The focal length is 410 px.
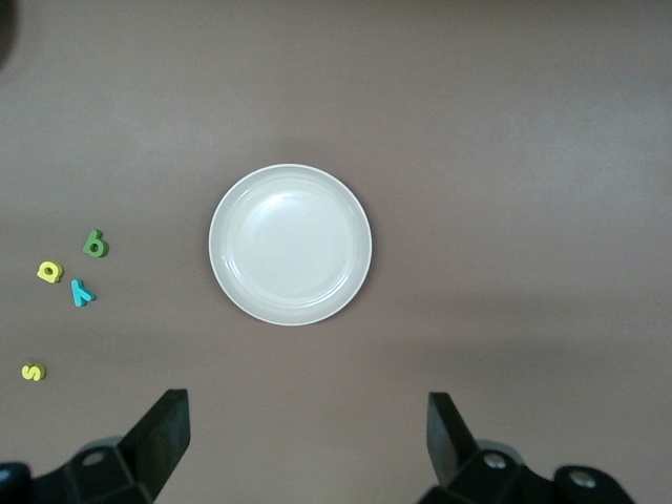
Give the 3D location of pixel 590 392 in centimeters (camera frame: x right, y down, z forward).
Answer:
(33.6, 18.5, 53.6)

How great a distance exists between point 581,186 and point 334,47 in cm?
35.2

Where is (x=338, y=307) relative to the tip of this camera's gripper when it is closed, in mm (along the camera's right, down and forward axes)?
(11, 7, 344)

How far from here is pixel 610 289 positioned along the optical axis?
52.1 centimetres

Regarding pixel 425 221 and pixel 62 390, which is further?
pixel 62 390

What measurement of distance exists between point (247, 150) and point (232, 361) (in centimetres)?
27.6

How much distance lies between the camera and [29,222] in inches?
20.51

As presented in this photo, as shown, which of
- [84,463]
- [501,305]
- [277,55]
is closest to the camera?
[84,463]

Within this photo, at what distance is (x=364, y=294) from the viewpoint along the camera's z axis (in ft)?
1.726

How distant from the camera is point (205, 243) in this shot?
52.2cm

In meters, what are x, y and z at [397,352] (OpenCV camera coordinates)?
(0.077, 0.130, 0.535)

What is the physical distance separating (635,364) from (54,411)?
2.586ft

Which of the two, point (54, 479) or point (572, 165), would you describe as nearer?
point (54, 479)

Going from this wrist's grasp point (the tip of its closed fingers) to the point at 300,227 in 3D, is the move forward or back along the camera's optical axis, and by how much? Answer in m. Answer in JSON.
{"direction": "forward", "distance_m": 0.349}

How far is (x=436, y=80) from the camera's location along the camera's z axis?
0.494m

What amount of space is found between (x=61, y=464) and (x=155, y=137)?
47.4cm

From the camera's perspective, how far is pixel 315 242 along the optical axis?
0.514 m

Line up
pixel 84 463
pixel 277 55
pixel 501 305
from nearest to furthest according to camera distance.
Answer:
1. pixel 84 463
2. pixel 277 55
3. pixel 501 305

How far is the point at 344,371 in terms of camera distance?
1.770ft

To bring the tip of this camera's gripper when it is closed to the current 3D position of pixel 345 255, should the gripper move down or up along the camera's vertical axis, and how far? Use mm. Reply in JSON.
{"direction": "up", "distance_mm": 57}

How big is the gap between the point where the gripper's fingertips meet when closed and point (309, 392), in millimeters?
402

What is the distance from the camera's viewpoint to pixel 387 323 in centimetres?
53.0

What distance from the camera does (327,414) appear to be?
0.547m

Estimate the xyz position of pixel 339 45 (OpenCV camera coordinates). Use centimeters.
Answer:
(0.1, -25.2, 49.0)

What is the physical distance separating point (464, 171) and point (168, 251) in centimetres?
39.1

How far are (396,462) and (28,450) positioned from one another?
1.678 feet

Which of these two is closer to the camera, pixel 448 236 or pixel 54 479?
pixel 54 479
